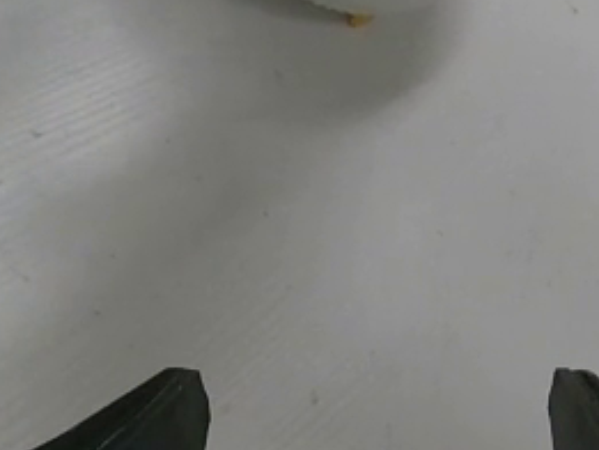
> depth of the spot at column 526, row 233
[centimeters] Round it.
40 cm
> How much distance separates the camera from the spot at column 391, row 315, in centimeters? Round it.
35 cm
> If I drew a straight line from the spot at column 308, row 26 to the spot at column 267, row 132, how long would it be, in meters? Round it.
0.06 m
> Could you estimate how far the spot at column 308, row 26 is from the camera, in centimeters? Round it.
38 cm
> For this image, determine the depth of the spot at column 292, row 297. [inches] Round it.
13 in
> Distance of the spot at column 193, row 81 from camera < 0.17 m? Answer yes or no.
No
